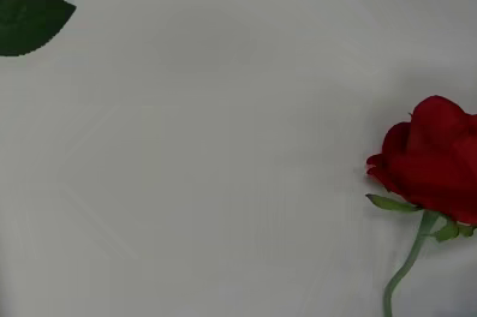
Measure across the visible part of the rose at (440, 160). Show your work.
Physical size ≈ 6.1 cm
Opposite edges: (421, 206), (461, 110)
Size in pixels = √((461 − 421)² + (206 − 110)²) = 104 px
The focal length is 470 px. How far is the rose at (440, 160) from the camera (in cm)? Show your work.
Depth = focal length × physical size ÷ size in pixels = 470 × 6.1 ÷ 104 = 27.6 cm
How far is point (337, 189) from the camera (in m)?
0.313
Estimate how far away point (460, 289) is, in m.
0.311
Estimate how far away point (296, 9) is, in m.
0.333
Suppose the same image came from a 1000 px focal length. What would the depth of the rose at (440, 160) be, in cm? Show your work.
Depth = focal length × physical size ÷ size in pixels = 1000 × 6.1 ÷ 104 = 58.7 cm
